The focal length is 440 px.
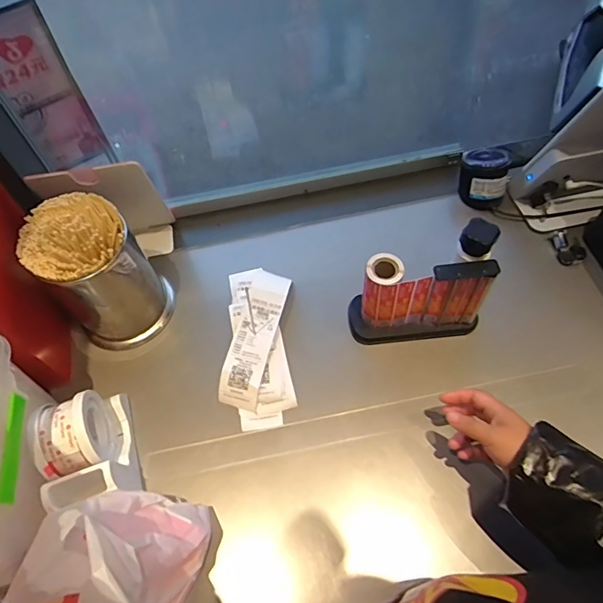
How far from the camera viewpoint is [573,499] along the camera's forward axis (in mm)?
389

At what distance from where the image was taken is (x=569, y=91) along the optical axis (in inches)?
81.45

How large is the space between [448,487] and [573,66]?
8.221 ft

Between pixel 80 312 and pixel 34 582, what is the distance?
331 mm

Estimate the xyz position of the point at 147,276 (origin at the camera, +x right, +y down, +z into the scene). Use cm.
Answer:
(-21.6, -3.5, 62.2)

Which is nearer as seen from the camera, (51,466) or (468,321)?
(51,466)

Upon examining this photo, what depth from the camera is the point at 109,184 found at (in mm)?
598

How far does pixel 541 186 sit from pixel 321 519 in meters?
0.59

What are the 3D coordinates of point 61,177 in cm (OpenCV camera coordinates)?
(-31.0, -16.0, 57.3)

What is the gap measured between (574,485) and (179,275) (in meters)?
0.59

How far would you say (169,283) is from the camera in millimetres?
713

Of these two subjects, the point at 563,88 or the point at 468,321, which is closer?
the point at 468,321

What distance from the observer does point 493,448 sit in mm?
439

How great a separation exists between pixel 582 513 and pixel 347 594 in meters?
0.26

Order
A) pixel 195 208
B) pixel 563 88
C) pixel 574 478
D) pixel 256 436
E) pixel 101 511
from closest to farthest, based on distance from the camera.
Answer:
pixel 574 478 < pixel 101 511 < pixel 256 436 < pixel 195 208 < pixel 563 88

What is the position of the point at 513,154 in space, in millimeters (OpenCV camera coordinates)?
(347, -241, 727)

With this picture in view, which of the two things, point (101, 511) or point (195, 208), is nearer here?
point (101, 511)

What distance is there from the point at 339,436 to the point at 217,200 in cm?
44.9

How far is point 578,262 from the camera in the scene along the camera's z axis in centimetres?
67.3

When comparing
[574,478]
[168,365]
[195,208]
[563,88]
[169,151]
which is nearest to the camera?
[574,478]

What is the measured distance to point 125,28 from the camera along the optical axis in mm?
2298

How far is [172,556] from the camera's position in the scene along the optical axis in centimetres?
43.6

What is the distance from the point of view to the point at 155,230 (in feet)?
2.53
